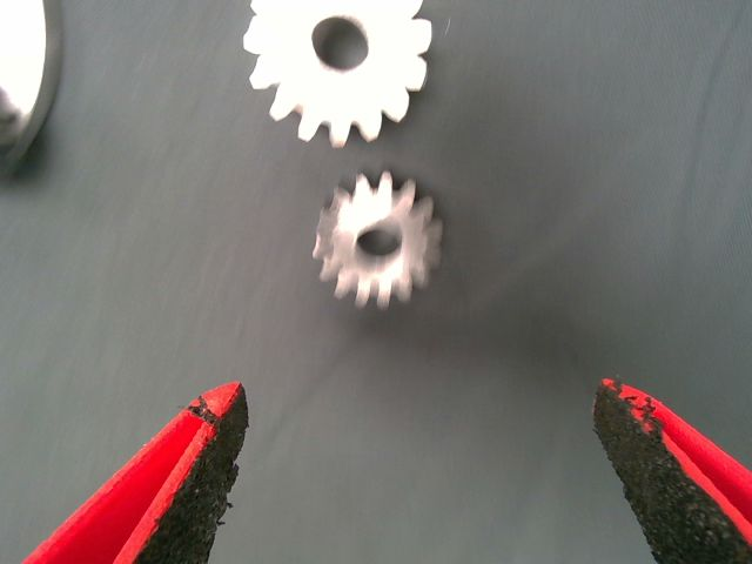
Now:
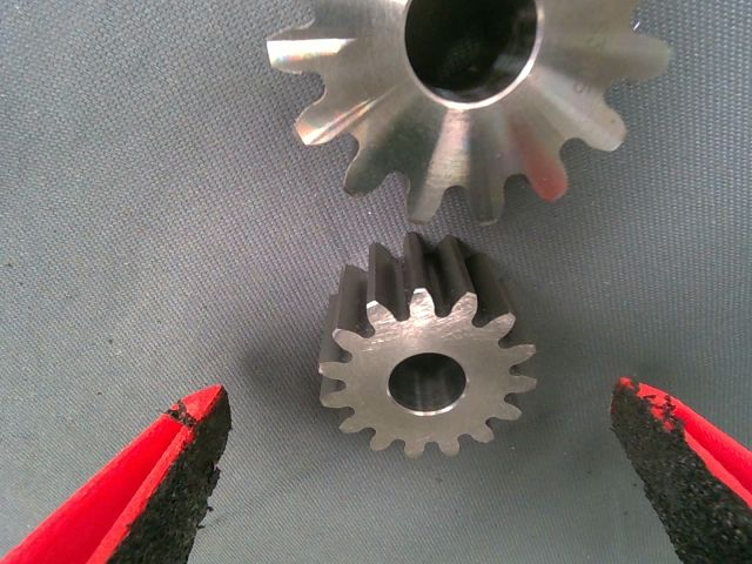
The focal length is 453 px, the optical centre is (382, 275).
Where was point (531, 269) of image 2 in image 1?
[439, 179]
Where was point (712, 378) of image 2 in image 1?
[588, 234]
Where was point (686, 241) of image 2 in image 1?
[529, 141]
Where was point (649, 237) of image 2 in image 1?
[505, 144]
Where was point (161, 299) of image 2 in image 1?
[222, 245]
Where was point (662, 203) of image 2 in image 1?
[504, 121]
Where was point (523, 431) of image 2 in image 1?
[473, 301]
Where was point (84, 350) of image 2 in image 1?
[179, 291]
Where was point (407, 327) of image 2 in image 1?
[357, 209]
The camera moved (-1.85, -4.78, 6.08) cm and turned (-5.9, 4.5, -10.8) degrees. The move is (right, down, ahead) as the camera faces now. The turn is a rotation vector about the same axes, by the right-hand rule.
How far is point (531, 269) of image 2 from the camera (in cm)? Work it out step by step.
Match in image 1: (439, 179)
Lens distortion: small
With the camera's turn undone = (439, 179) rotated by (5.9, -4.5, 10.8) degrees = (426, 140)
Parallax in y = 140 - 269 = -129 px
Pixels from centre = 140 - 275 = -135 px
Depth = (focal length * move down - pixels from centre * move ahead) / parallax = (453 * (-4.78) - (-135) * 6.08) / (-129) = (-2165.34 - (-820.8)) / (-129) = -1344.54 / (-129) = 10.4 cm
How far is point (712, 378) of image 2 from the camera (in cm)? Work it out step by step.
Match in image 1: (588, 234)
Lens distortion: small
With the camera's turn undone = (588, 234) rotated by (5.9, -4.5, 10.8) degrees = (557, 224)
Parallax in x = 557 - 712 = -155 px
Pixels from centre = 557 - 382 = 175 px
Depth = (focal length * move right - pixels from centre * move ahead) / parallax = (453 * (-1.85) - 175 * 6.08) / (-155) = (-838.05 - 1064) / (-155) = -1902.05 / (-155) = 12.3 cm
